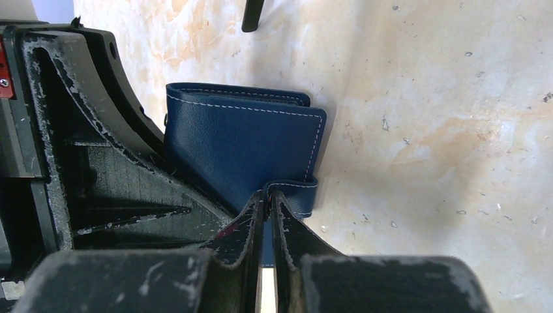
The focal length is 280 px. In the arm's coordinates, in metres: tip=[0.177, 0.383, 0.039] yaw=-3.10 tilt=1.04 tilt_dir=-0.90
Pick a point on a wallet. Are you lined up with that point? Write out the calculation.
Wallet: at (244, 130)
Where the gripper would land if lowered straight down: (299, 190)
Gap right in the picture ≈ 0.002 m
Gap up in the picture ≈ 0.035 m
Picture right, in the arm's axes = (cos(yaw), sin(yaw)) = (cos(-3.10), sin(-3.10)) = (-0.999, -0.042)
Picture up, in the arm's axes = (-sin(yaw), cos(yaw)) = (0.042, -0.999)
Move = gap right · picture right + gap up · picture up = 0.002 · (-0.999, -0.042) + 0.035 · (0.042, -0.999) = (-0.001, -0.035) m
Goal = tip + move = (0.177, 0.383) + (-0.001, -0.035) = (0.176, 0.348) m
Distance to move = √((-0.001)² + (-0.035)²) = 0.035 m
Lined up (within 0.02 m)? 0.035 ≥ 0.02, so no
